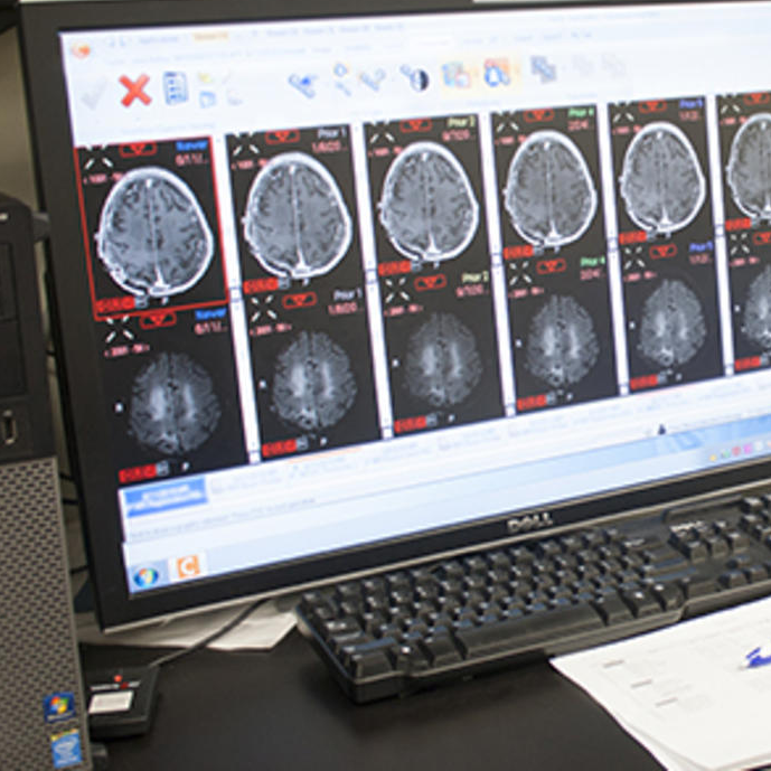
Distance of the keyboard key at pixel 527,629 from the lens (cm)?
118.3 centimetres
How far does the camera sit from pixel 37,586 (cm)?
100.7 centimetres
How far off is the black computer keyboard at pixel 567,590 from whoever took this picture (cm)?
122.8 centimetres
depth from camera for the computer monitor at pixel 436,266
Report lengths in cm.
127.0 centimetres
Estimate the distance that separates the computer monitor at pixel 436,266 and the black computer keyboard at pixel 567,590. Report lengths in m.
0.233 metres
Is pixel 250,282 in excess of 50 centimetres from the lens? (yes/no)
yes
